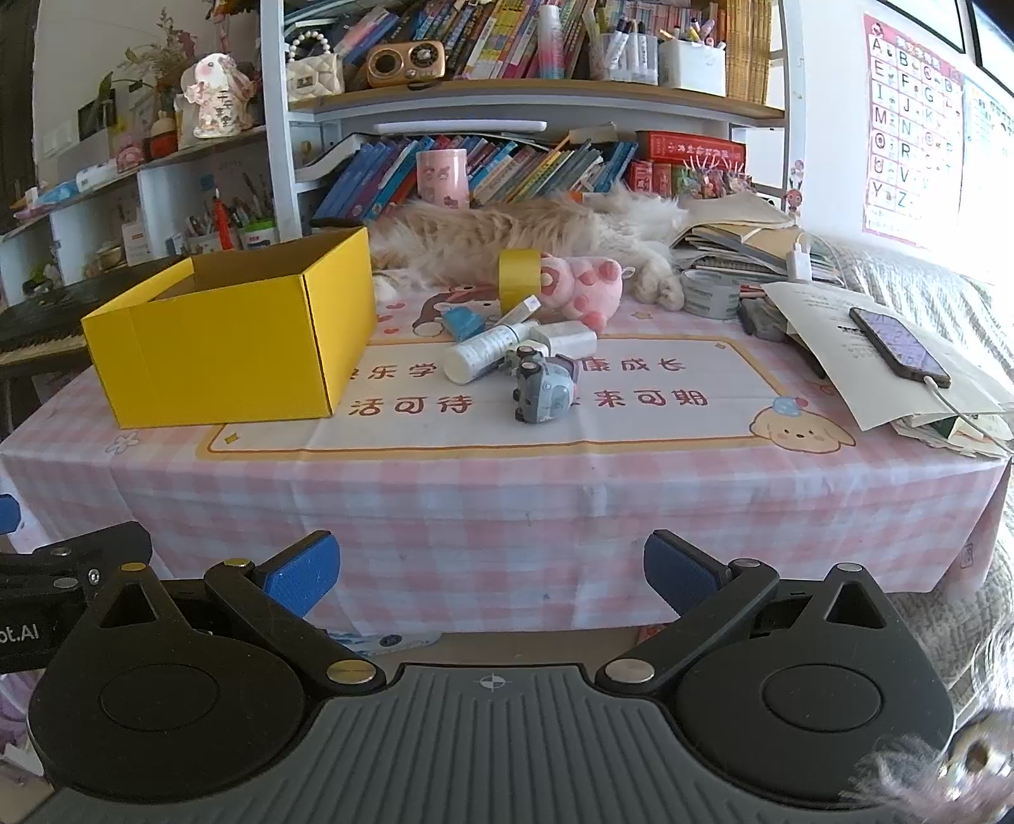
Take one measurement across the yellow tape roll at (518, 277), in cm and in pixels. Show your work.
Real span ≈ 4.5 cm
Edges: (497, 282), (542, 282)
Span in the image = 542 - 497 = 45 px
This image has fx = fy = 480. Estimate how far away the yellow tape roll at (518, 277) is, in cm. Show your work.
Distance from the camera = focal length * real span / span in the image = 480 * 4.5 / 45 = 48.0 cm
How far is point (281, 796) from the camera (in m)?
0.032
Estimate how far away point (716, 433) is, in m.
0.324
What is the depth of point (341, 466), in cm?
30.5
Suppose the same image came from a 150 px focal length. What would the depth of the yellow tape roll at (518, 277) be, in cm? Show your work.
Distance from the camera = focal length * real span / span in the image = 150 * 4.5 / 45 = 15.0 cm
